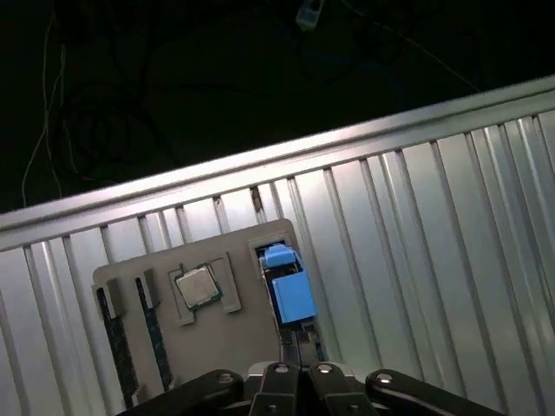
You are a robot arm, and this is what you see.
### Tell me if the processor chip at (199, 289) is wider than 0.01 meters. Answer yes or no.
Yes

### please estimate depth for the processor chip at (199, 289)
Approximately 0.333 meters

